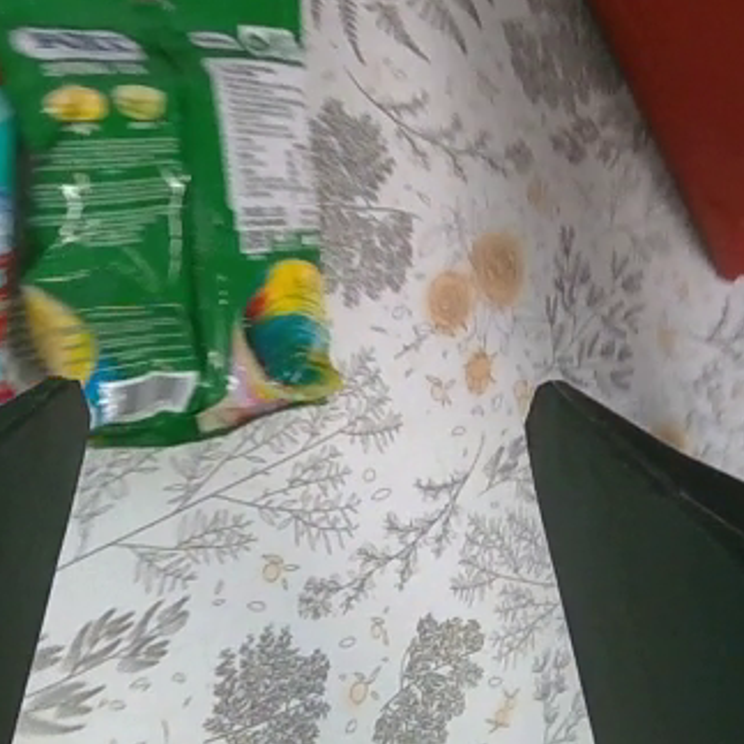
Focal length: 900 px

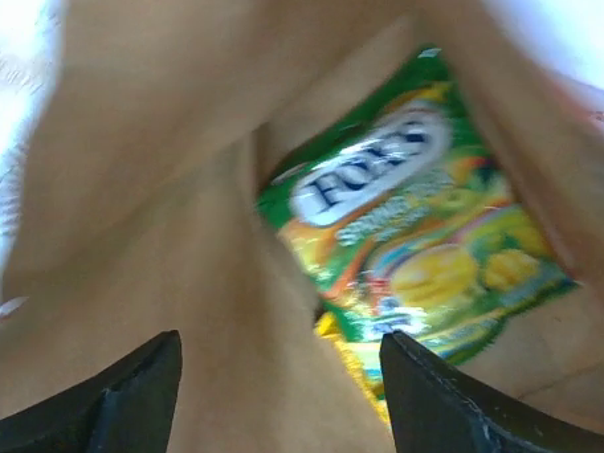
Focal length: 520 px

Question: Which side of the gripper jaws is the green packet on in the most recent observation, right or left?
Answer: right

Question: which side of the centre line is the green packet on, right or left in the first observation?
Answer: left

